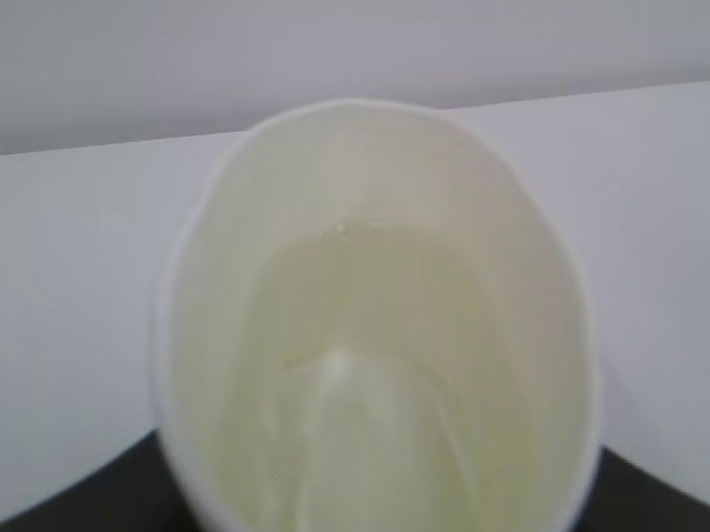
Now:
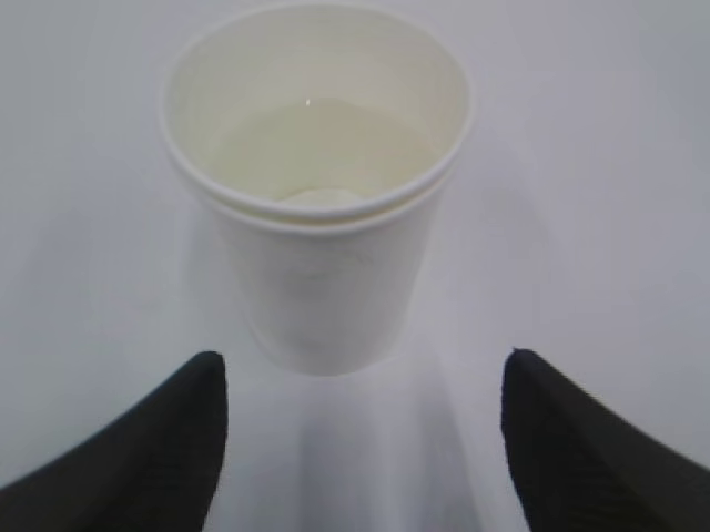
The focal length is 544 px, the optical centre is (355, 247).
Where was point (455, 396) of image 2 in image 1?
out of view
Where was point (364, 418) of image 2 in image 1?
out of view
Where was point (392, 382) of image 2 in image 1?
out of view
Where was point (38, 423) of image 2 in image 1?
out of view
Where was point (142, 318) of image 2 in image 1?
out of view
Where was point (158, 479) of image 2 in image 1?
on the gripper
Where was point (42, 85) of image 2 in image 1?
out of view
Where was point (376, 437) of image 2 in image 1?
out of view
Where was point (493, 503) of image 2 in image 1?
out of view
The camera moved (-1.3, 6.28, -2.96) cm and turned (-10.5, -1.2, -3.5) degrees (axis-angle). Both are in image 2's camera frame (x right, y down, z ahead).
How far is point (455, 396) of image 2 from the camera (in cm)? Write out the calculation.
Match in image 1: out of view, so can't triangulate
Depth: about 16.1 cm
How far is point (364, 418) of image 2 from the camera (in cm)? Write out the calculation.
Match in image 1: out of view, so can't triangulate
Depth: about 15.7 cm
